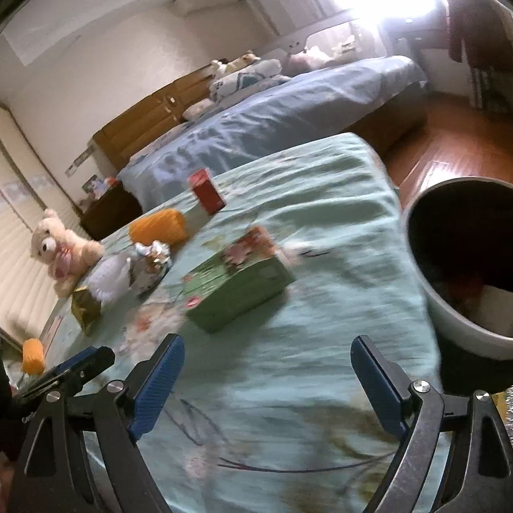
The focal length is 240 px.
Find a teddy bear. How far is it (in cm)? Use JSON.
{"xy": [68, 255], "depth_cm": 45.0}
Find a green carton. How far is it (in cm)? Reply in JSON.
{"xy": [246, 273], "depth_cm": 17.0}
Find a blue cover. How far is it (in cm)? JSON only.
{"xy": [316, 105], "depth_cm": 66.4}
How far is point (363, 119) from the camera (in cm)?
82.6
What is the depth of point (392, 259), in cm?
15.7
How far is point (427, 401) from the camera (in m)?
0.059
